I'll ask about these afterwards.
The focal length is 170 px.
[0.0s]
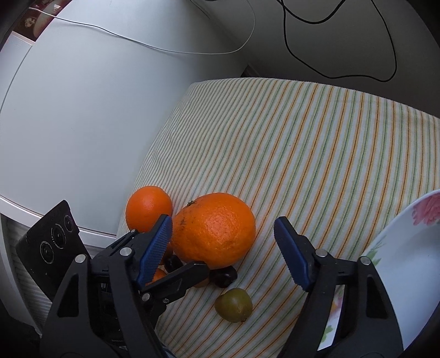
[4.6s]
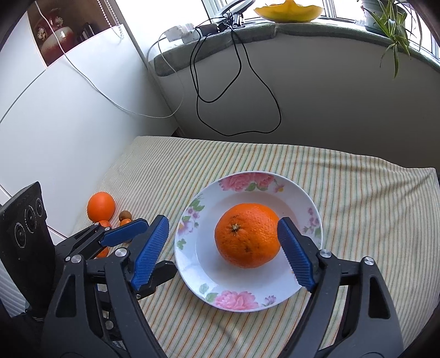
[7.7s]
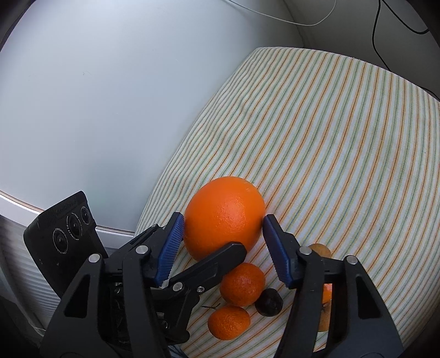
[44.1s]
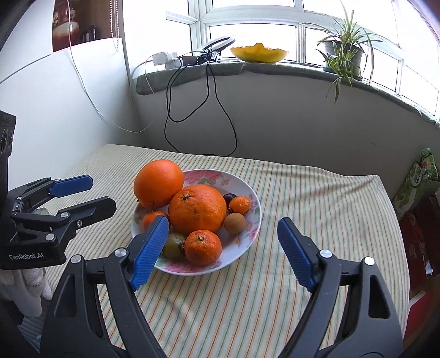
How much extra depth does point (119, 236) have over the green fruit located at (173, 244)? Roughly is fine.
Behind the green fruit located at (173, 244), at a greater camera distance, sits point (119, 236), by 5 cm.
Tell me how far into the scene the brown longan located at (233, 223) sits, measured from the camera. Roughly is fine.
The brown longan located at (233, 223) lies at roughly 19 cm from the camera.
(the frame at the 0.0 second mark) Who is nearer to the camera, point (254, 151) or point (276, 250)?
Looking at point (254, 151) and point (276, 250), what sits nearer the lens is point (276, 250).
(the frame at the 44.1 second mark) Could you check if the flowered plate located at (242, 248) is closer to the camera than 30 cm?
yes
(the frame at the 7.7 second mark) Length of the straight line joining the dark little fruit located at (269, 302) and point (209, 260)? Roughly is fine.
Measured in 3D, the distance from the dark little fruit located at (269, 302) to point (209, 260) is 7 cm.
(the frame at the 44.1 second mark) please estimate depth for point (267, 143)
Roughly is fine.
The scene depth at point (267, 143) is 52 cm.
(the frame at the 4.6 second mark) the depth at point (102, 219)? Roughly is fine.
Point (102, 219) lies at roughly 28 cm from the camera.
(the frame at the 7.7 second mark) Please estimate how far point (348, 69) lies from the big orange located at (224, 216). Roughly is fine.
Straight-line distance, point (348, 69) to the big orange located at (224, 216): 20 cm.
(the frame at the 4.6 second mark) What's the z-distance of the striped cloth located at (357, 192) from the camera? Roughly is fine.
The z-distance from the camera to the striped cloth located at (357, 192) is 18 cm.
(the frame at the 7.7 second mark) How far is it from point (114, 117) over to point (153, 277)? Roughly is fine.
The direct distance between point (114, 117) and point (153, 277) works out to 20 cm.
